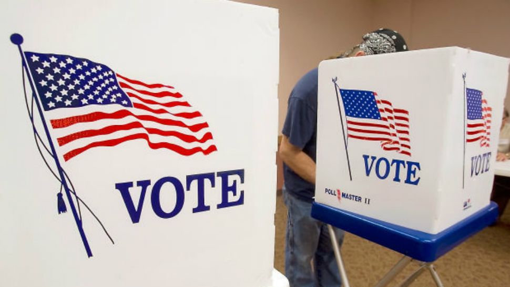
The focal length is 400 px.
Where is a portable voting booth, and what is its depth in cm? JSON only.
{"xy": [410, 146], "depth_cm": 106.0}
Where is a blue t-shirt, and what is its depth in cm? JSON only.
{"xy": [302, 131], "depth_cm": 174.5}
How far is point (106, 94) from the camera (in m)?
0.688
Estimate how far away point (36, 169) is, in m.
0.654
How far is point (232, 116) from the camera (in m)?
0.805
